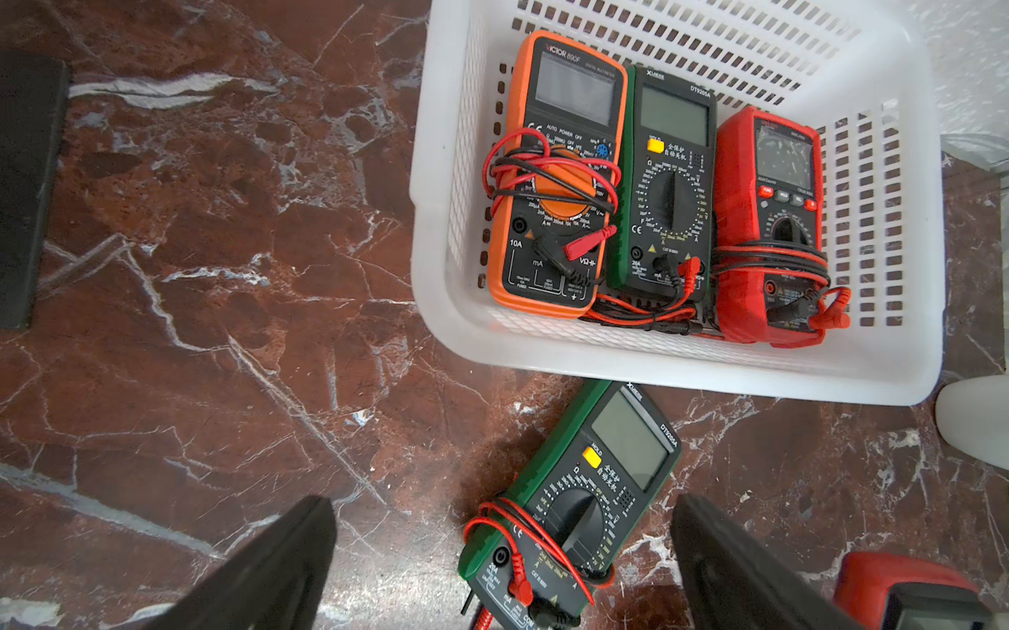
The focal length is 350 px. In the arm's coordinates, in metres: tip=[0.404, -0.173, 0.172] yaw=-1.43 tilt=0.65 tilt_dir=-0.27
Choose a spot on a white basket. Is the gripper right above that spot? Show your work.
White basket: pixel (682, 370)
Going straight down, the gripper lands at: (436, 418)
Offset right in the image ≈ 0.112 m
Offset up in the image ≈ 0.033 m
Image right, in the arm's axes = (cos(yaw), sin(yaw)) = (cos(-1.43), sin(-1.43)) = (0.140, -0.990)
Image up, in the arm's axes = (-sin(yaw), cos(yaw)) = (0.990, 0.140)
Move = offset right × image right + offset up × image up = 0.112 × (0.140, -0.990) + 0.033 × (0.990, 0.140) = (0.048, -0.106) m
Goal = tip + move = (0.404, -0.173) + (0.048, -0.106) = (0.452, -0.279) m
Distance to move = √(0.048² + (-0.106)²) = 0.116 m
Lined up (within 0.02 m)? 0.116 ≥ 0.02, so no
